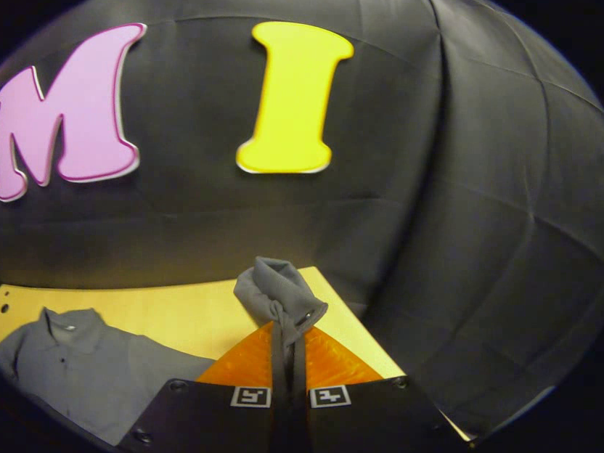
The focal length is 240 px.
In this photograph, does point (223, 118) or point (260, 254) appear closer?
point (223, 118)

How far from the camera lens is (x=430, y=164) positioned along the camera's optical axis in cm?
34.7

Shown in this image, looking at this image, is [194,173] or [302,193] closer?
[194,173]

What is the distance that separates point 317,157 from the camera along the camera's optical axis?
258mm

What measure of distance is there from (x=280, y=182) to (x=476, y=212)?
0.435 metres

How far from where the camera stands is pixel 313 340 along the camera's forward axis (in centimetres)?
11.0

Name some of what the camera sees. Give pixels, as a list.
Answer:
- raised sleeve cuff (277, 292)

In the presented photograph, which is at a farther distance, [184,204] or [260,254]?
[260,254]

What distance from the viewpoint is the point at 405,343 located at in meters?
0.530

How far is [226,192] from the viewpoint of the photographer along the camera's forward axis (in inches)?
9.69

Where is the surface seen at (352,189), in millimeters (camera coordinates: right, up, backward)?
(70, 58, -313)

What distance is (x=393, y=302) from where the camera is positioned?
56.1 cm

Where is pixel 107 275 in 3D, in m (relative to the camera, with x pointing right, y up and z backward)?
(-0.306, -0.091, -0.268)

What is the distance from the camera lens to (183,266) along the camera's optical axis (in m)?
0.306

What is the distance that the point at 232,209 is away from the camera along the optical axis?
0.266m

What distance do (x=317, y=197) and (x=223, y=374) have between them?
259 millimetres

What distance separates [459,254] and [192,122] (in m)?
0.560

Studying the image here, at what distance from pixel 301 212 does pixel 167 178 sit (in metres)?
0.175
